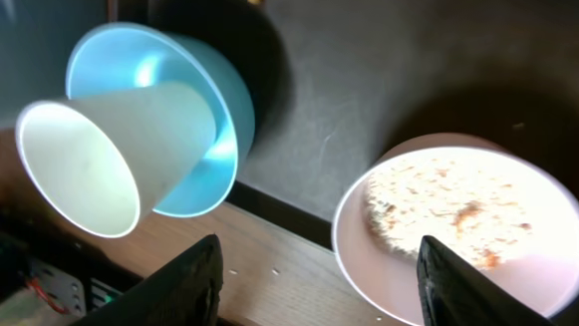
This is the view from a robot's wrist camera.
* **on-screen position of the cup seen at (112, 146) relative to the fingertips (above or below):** above
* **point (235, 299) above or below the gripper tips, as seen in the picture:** below
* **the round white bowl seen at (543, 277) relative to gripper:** right 0.125 meters, down 0.068 meters, forward 0.059 meters
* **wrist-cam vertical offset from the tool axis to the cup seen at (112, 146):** up 0.009 meters
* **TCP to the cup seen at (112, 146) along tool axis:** 0.063 meters
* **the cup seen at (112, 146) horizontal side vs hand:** left
